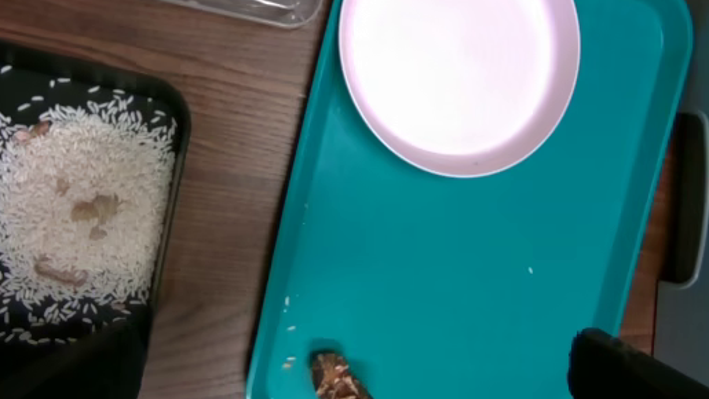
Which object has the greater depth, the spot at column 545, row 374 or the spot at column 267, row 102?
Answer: spot at column 545, row 374
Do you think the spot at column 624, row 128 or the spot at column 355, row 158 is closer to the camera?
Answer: spot at column 355, row 158
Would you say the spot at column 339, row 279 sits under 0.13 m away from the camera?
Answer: no
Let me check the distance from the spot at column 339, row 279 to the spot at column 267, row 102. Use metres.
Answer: 0.135
